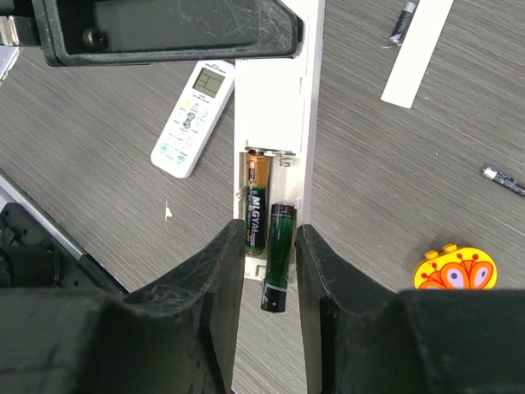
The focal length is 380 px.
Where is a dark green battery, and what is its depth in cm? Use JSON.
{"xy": [281, 211], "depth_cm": 14.9}
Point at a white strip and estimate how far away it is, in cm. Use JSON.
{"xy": [426, 28], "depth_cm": 35.6}
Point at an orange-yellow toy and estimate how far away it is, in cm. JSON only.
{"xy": [459, 268], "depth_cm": 29.9}
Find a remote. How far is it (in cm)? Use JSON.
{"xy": [209, 86], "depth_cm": 39.2}
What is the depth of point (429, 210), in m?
0.340
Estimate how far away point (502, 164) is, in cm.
32.7
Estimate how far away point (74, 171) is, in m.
0.456
